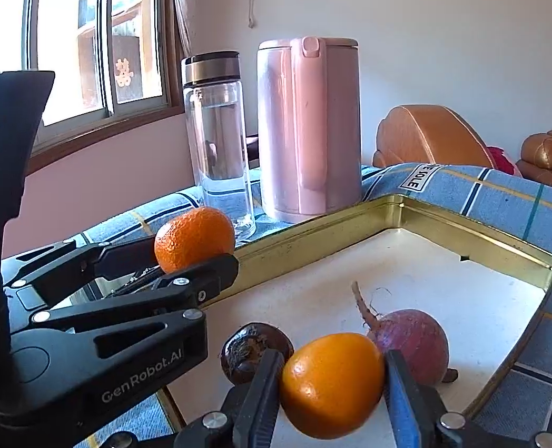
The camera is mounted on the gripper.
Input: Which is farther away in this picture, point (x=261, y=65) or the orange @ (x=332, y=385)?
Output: point (x=261, y=65)
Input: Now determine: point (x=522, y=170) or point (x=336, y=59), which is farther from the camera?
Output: point (x=522, y=170)
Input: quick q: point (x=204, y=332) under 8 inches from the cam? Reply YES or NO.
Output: YES
